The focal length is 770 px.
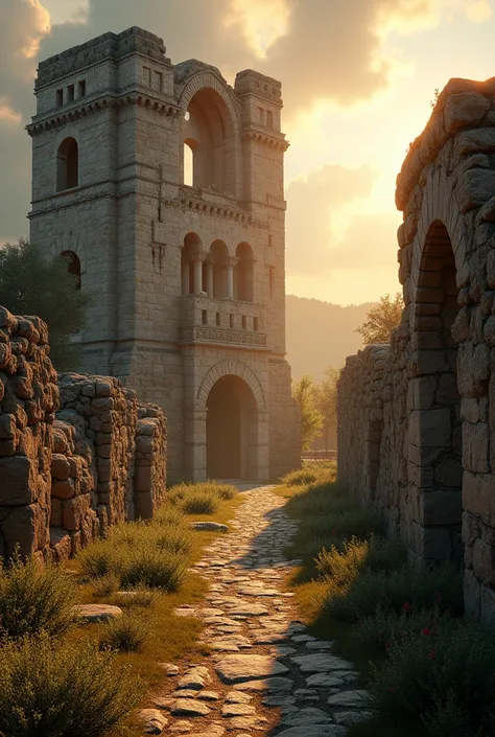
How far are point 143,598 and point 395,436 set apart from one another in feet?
13.2

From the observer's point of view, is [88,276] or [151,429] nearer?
[151,429]

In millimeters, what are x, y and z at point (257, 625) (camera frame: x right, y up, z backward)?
(87, -2258, -6754)

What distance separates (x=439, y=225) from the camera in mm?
7090

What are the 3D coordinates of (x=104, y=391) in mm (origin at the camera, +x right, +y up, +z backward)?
(-1928, -311, -10391)

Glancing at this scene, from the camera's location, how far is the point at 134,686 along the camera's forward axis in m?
4.53

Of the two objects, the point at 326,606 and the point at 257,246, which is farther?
the point at 257,246

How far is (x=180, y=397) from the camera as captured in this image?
2306 centimetres

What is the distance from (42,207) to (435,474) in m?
20.4

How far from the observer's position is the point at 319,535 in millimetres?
10938

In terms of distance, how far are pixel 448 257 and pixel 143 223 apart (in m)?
16.0

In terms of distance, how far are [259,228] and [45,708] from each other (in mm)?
23736

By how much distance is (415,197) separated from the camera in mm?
7879

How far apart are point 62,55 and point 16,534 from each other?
21206 mm

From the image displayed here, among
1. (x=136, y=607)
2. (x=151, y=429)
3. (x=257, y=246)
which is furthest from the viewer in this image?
(x=257, y=246)

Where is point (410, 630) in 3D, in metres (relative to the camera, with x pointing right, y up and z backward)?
(1.11, -1.77, -5.20)

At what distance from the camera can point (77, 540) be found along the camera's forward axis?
8.96 m

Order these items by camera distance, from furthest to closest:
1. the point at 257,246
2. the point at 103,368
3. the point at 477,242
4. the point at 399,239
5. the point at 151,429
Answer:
the point at 257,246 → the point at 103,368 → the point at 151,429 → the point at 399,239 → the point at 477,242

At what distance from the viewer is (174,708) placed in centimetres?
470

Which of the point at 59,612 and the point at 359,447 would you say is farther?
the point at 359,447

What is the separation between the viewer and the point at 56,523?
8.70 meters

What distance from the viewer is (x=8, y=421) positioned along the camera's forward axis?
637 cm

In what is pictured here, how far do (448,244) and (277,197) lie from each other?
20.8 m
